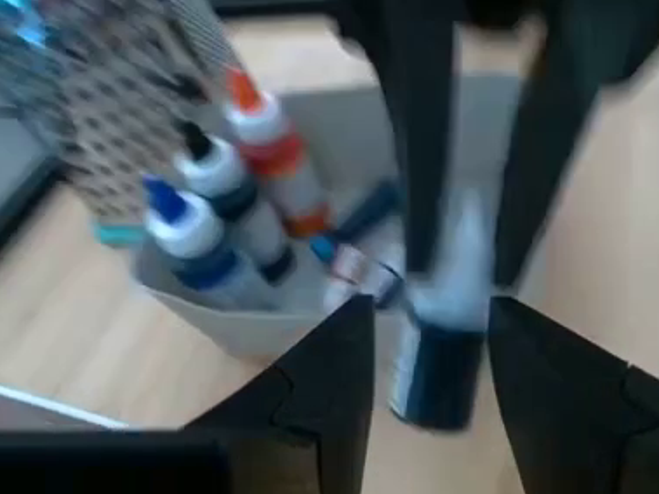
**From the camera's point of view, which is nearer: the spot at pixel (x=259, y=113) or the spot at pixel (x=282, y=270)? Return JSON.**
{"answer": "spot at pixel (x=259, y=113)"}

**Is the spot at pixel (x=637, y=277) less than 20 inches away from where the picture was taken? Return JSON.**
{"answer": true}

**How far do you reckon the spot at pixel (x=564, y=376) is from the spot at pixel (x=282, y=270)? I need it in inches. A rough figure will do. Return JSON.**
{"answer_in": 11}

